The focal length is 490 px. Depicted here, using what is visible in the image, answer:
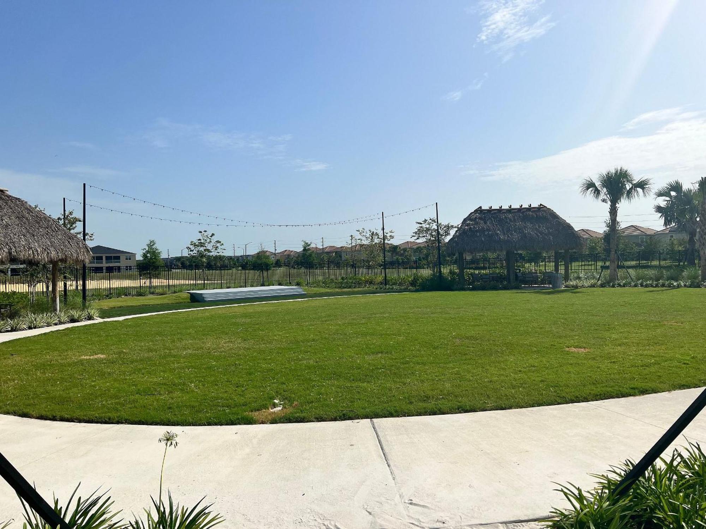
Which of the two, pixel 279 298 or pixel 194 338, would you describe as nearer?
pixel 194 338

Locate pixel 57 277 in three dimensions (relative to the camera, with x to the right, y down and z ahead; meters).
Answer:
(-10.94, 0.49, 18.16)

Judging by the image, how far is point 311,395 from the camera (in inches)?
248

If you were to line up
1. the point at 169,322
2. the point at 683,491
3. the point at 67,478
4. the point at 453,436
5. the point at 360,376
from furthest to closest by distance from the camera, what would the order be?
the point at 169,322 → the point at 360,376 → the point at 453,436 → the point at 67,478 → the point at 683,491

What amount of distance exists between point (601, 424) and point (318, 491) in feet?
10.0

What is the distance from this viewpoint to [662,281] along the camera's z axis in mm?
25906

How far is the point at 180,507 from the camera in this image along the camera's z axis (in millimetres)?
3479

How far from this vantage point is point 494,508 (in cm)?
334

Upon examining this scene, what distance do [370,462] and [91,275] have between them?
3569 cm

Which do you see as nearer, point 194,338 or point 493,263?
point 194,338

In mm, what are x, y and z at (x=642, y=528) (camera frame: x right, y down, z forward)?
(1699, 1554, 2881)

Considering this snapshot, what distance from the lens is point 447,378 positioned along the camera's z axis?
6.93 metres

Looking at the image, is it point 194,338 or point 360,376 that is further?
point 194,338

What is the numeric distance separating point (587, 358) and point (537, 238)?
22.8 metres

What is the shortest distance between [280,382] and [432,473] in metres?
3.48

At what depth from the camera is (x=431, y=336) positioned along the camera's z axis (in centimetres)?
1055

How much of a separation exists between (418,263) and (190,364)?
35438 millimetres

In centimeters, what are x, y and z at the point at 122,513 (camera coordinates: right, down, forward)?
(-157, 170, 334)

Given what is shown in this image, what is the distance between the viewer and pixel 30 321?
1491 cm

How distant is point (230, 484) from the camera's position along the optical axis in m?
3.79

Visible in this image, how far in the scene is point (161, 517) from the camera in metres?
2.86

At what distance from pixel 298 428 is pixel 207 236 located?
48787 millimetres

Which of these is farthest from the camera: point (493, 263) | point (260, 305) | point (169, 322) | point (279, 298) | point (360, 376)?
point (493, 263)
